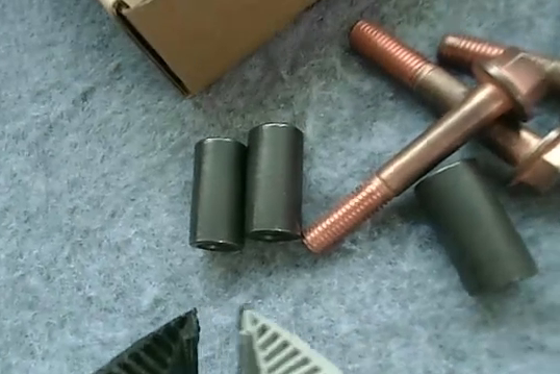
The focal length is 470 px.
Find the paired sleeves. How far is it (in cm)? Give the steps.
Pixel: (275, 193)
Edge pixels: (193, 185), (302, 188)
Span in the image = √((302 − 193)² + (188 − 185)²) = 109 px
Actual span ≈ 3.5 cm
Distance = focal length × actual span ÷ span in the image = 470 × 3.5 ÷ 109 = 15.1 cm
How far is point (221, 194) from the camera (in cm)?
14.7
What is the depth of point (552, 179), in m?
0.121
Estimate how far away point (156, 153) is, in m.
0.174
